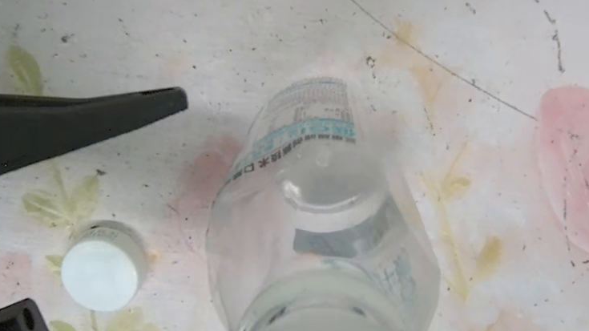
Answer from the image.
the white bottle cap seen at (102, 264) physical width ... 3.7 centimeters
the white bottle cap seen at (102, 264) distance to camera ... 27.2 centimeters
